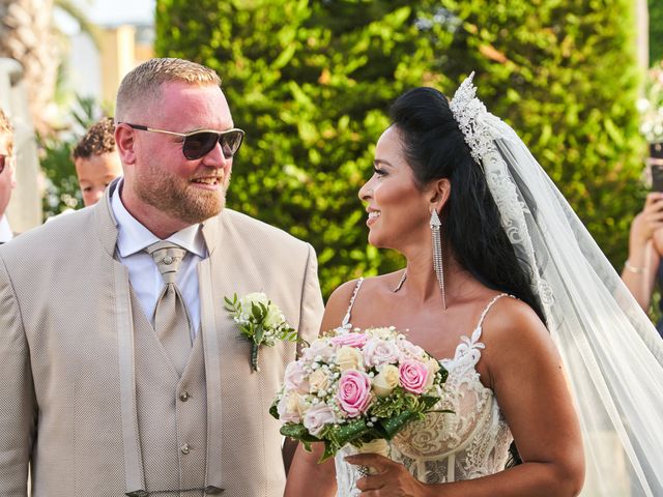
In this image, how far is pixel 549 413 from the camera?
3.19 meters

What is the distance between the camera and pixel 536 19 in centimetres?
873

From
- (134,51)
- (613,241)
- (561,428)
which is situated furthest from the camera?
(134,51)

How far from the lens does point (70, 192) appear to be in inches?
332

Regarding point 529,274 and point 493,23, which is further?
point 493,23

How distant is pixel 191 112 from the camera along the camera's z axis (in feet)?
12.0

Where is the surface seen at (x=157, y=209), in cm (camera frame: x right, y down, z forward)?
(-59, -13, 365)

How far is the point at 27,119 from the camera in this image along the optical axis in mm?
7602

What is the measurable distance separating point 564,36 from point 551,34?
0.12 meters

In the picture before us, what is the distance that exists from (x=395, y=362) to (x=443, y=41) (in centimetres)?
633

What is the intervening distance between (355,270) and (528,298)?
5.35 metres

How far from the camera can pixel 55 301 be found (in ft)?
11.5

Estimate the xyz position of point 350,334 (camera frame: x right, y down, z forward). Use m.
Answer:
(0.06, 0.25, 3.14)

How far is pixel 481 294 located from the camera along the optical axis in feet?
11.2

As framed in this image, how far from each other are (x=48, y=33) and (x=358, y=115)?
6.25 metres

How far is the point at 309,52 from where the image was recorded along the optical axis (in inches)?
349

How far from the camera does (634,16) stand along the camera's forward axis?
8.77m

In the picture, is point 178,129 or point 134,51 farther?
point 134,51

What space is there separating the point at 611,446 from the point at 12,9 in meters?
10.9

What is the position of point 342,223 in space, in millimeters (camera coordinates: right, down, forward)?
(90, -210, 8883)

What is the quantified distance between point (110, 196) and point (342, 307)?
918 mm

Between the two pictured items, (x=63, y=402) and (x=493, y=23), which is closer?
(x=63, y=402)

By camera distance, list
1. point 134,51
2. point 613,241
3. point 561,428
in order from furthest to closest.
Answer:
point 134,51 > point 613,241 > point 561,428
